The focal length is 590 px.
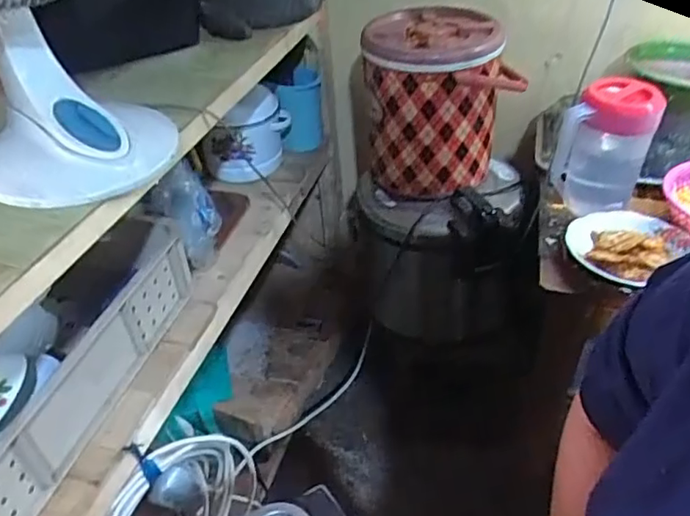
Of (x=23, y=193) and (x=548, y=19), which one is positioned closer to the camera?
(x=23, y=193)

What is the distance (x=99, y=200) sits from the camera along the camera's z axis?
69.5cm

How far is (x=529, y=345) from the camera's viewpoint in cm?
137.7

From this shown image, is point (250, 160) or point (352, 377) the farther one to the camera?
point (352, 377)

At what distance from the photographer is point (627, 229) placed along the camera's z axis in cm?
101.6

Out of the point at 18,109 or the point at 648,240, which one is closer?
the point at 18,109

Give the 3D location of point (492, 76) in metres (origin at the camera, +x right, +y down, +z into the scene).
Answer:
(0.283, -0.347, 1.128)

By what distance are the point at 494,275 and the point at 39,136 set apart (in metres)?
0.84

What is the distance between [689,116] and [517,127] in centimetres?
42.1

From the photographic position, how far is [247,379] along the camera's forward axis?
147.6cm

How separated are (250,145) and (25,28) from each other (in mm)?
597

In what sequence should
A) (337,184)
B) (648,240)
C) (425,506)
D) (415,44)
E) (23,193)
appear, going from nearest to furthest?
(23,193)
(648,240)
(415,44)
(425,506)
(337,184)

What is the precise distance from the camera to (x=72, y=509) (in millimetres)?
744

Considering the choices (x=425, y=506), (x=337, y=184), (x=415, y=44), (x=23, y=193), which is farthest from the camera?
(x=337, y=184)

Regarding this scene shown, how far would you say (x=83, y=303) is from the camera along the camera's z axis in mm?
1085

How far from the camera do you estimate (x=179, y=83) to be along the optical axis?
104.0cm

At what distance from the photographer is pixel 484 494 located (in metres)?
1.51

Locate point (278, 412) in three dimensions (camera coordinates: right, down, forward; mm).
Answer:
(-162, 377, 1441)

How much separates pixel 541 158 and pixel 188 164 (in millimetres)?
733

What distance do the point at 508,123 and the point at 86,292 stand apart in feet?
3.40

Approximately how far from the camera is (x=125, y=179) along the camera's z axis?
0.71 meters

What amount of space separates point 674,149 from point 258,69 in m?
0.82

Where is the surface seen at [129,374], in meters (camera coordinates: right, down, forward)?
(-0.326, 0.177, 0.893)
